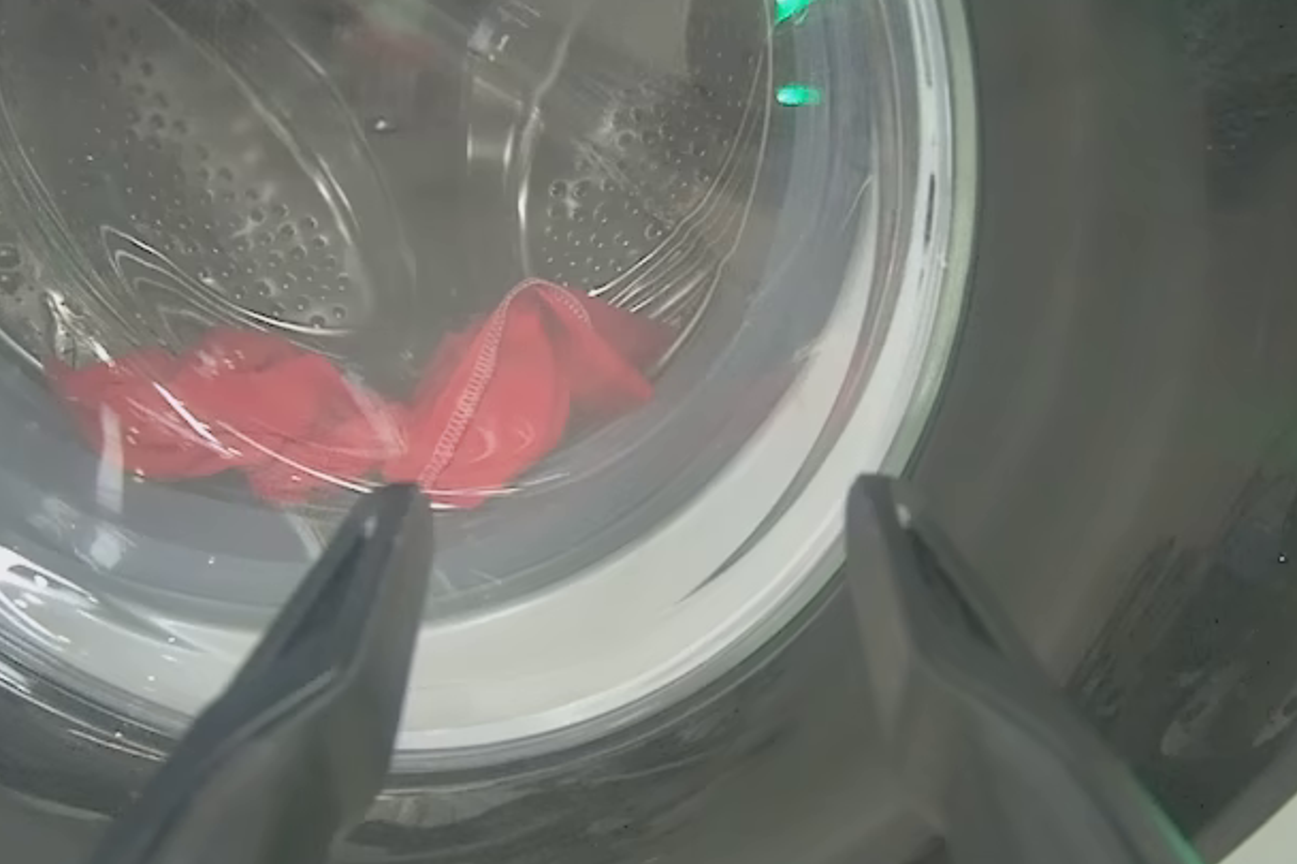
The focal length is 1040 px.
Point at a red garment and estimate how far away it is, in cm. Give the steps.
Position in the image: (254, 408)
Edge pixels: (114, 453), (643, 371)
Apparent size = sqrt((643 - 114)^2 + (453 - 371)^2) = 535 px
True size ≈ 18.9 cm
Distance = focal length * true size / apparent size = 1040 * 18.9 / 535 = 36.7 cm
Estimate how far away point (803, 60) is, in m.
0.283
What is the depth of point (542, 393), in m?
0.380
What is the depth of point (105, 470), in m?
0.357
